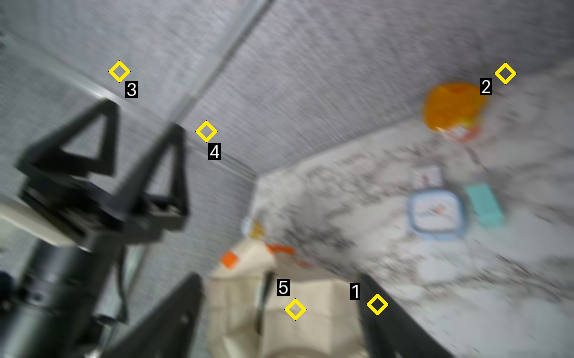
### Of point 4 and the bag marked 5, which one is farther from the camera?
point 4

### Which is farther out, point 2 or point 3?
point 3

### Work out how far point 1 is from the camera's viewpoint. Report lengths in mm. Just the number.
76

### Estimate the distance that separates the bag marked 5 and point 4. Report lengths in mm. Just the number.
715

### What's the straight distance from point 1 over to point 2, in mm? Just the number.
600

